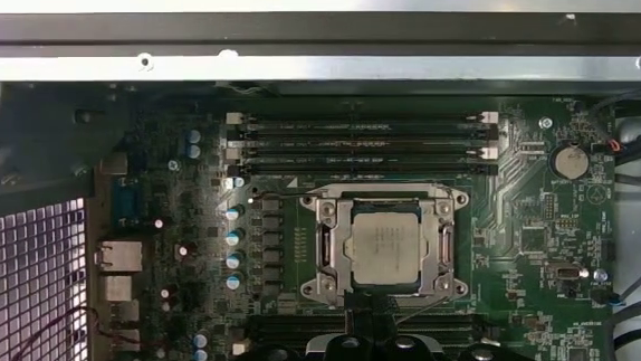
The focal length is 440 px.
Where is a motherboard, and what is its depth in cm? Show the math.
Pixel: (262, 209)
Endpoints: (99, 250), (613, 250)
Size in the image = 613 - 99 = 514 px
Actual size ~ 30.7 cm
Distance = focal length * actual size / size in the image = 440 * 30.7 / 514 = 26.3 cm
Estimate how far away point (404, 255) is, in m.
0.269
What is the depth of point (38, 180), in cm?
18.3
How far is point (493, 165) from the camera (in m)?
0.275
